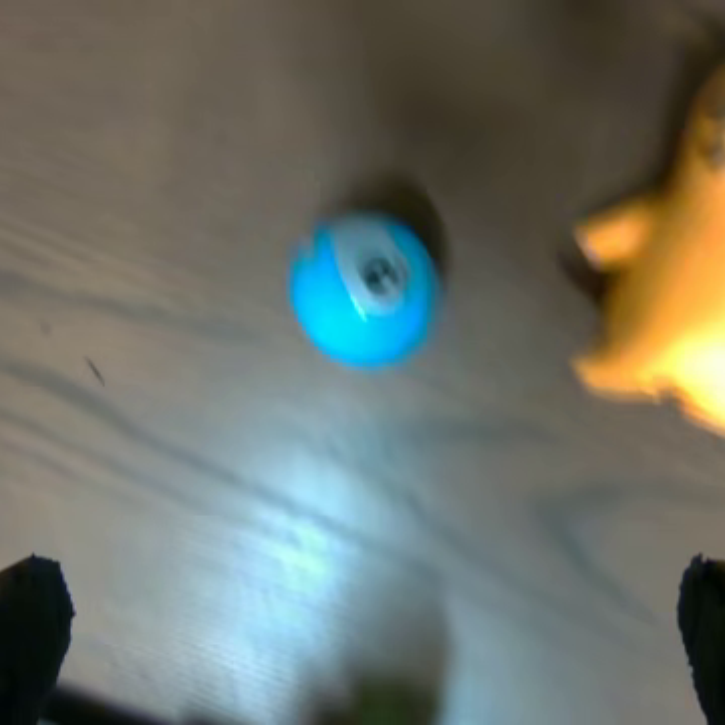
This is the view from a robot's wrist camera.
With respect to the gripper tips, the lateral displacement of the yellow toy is 123 mm to the right.
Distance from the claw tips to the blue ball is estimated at 155 mm.
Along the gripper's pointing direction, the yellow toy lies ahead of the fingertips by 155 mm.
